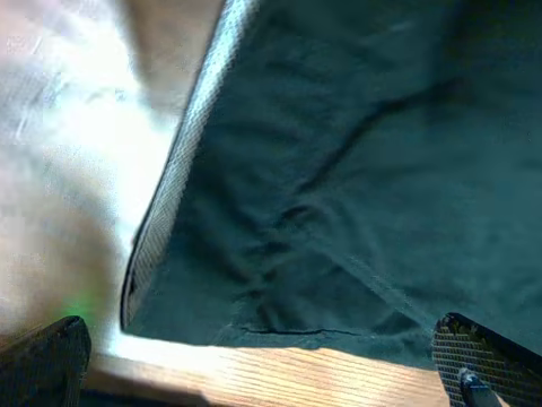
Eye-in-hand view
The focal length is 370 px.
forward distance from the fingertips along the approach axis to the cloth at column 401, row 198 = 7 cm.
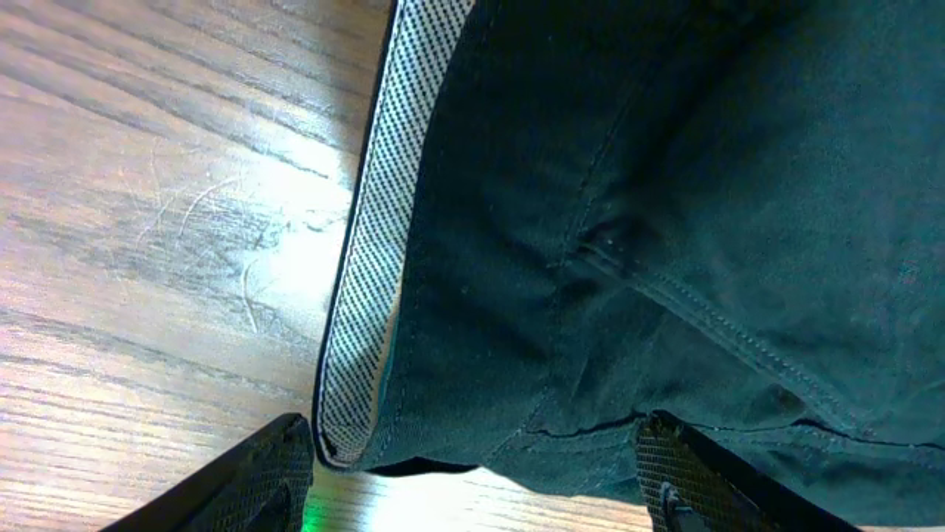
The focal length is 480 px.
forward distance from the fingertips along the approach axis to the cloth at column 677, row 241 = 6 cm.
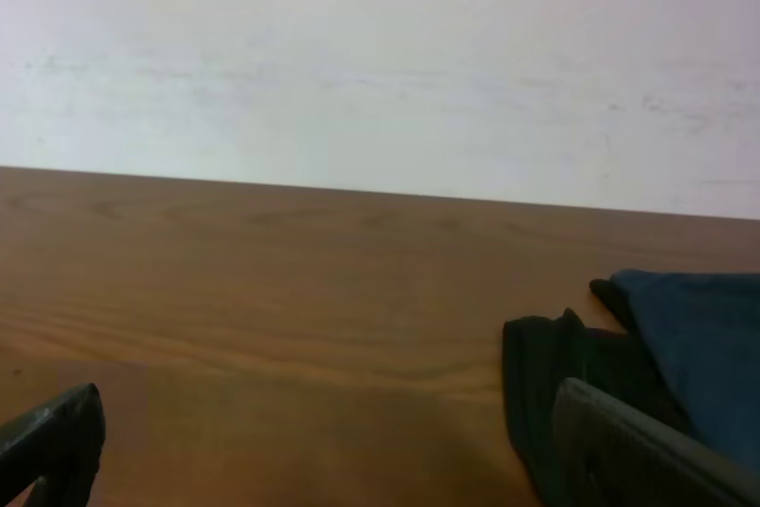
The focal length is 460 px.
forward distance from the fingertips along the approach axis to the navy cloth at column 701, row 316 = 23 cm.
